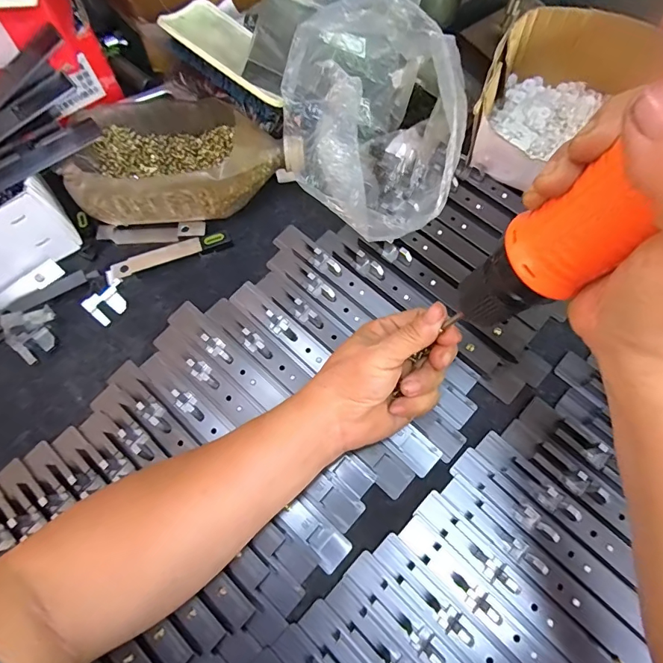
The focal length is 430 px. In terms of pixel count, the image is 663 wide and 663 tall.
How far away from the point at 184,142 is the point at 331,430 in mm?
325

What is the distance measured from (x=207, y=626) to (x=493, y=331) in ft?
0.97

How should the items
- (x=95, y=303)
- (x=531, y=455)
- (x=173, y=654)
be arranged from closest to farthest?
1. (x=173, y=654)
2. (x=531, y=455)
3. (x=95, y=303)

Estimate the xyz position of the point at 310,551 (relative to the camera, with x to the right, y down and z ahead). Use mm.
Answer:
(-15, 155, 302)

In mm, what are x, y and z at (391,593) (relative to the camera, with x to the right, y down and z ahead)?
(41, 177, 289)

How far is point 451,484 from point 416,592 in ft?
0.25

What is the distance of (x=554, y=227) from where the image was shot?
16.7 cm

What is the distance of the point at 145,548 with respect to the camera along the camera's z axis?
23.6 centimetres

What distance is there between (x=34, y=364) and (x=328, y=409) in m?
0.26

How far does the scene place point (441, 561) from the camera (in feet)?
0.97

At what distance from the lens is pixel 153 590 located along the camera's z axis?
0.775 feet

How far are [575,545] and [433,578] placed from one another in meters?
0.10

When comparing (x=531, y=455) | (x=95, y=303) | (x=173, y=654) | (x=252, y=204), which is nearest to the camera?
(x=173, y=654)

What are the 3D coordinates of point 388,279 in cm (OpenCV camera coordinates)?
(4.9, -4.5, 37.0)

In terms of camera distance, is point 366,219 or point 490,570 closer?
point 490,570

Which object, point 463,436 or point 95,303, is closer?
point 463,436

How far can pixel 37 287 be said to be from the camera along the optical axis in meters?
0.38

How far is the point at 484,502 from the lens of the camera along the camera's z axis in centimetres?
31.0

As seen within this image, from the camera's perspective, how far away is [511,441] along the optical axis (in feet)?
1.08

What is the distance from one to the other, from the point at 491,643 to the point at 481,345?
0.662 ft

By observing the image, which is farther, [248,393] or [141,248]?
[141,248]

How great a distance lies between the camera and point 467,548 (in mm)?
297

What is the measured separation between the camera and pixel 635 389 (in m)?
0.16
